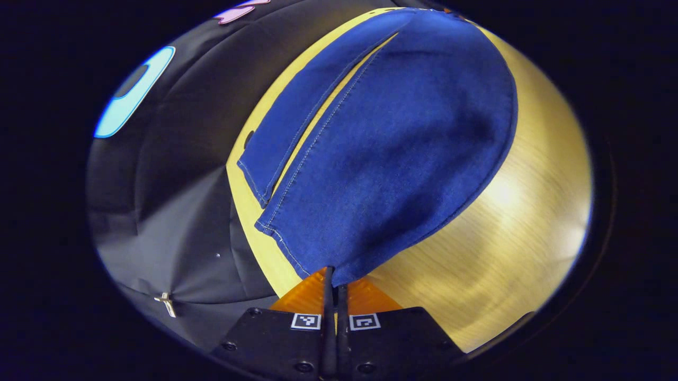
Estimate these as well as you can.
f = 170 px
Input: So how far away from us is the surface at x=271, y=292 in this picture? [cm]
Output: About 44.4 centimeters
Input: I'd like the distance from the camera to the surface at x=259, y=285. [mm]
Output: About 436 millimeters
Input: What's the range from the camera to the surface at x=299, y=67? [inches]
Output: About 13.0 inches
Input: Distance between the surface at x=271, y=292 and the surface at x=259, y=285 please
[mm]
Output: About 50 millimeters
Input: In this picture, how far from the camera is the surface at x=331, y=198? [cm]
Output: About 17.4 centimeters
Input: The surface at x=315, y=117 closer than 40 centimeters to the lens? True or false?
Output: True
